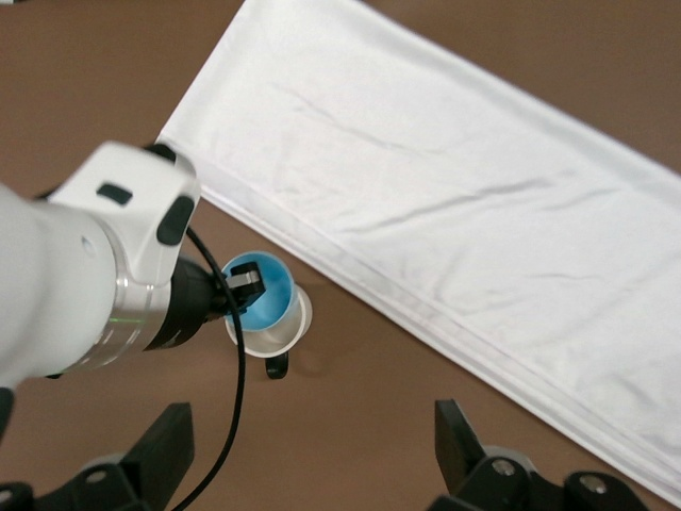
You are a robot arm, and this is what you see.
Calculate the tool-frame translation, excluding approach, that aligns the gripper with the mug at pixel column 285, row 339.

5.3 centimetres left; 7.1 centimetres down

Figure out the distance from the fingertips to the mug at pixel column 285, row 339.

32.1 centimetres

